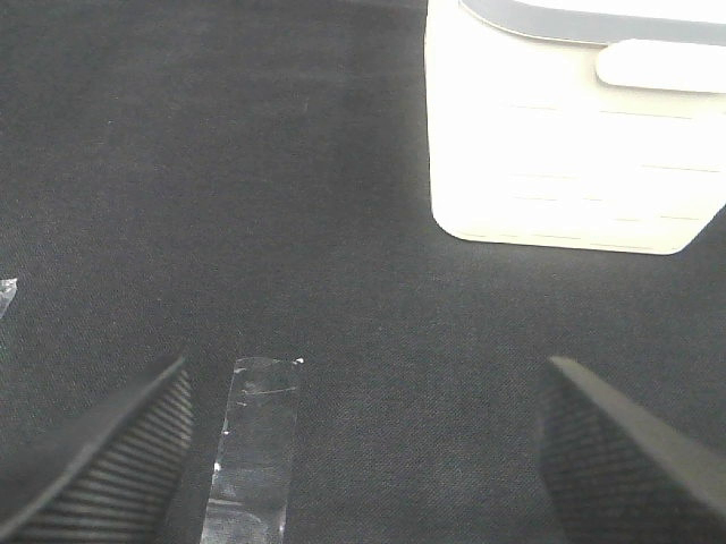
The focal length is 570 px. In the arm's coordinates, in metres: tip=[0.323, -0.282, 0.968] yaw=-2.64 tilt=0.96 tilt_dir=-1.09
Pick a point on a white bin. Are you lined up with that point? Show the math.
White bin: at (567, 136)
Going straight down, the gripper lands: below the image
Gap right in the image ≈ 0.145 m
Gap up in the image ≈ 0.234 m
Image right, in the arm's axes = (cos(yaw), sin(yaw)) = (cos(-2.64), sin(-2.64)) = (-0.877, -0.481)
Image up, in the arm's axes = (-sin(yaw), cos(yaw)) = (0.481, -0.877)
Move = gap right × image right + gap up × image up = 0.145 × (-0.877, -0.481) + 0.234 × (0.481, -0.877) = (-0.015, -0.275) m
Goal = tip + move = (0.323, -0.282) + (-0.015, -0.275) = (0.308, -0.557) m
Length of the move = √((-0.015)² + (-0.275)²) = 0.275 m
Lined up (within 0.02 m)? 0.275 ≥ 0.02, so no
